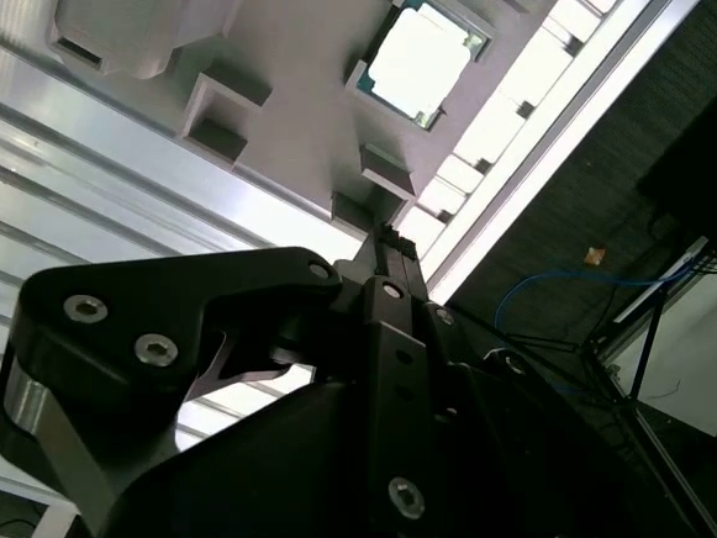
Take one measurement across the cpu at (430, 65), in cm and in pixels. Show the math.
Actual size ≈ 4.4 cm
Opposite edges: (385, 36), (456, 82)
Size in the image = √((456 − 385)² + (82 − 36)²) = 85 px
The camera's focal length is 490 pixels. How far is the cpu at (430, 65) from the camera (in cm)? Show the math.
Depth = focal length × actual size ÷ size in the image = 490 × 4.4 ÷ 85 = 25.4 cm
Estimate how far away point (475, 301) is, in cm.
132.4
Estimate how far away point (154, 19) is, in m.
0.13
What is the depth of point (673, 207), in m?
1.05
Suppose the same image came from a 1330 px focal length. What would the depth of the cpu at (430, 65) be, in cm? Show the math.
Depth = focal length × actual size ÷ size in the image = 1330 × 4.4 ÷ 85 = 68.8 cm
